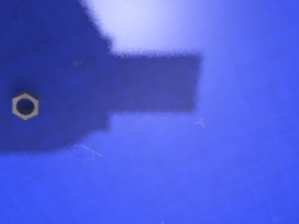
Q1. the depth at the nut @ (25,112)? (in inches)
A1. 7.0

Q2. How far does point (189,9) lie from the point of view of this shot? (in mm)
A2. 173

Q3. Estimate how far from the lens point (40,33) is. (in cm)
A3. 16.8

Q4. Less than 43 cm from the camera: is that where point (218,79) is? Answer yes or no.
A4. Yes.

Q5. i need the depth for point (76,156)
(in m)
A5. 0.192

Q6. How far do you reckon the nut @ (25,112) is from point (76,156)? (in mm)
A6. 29

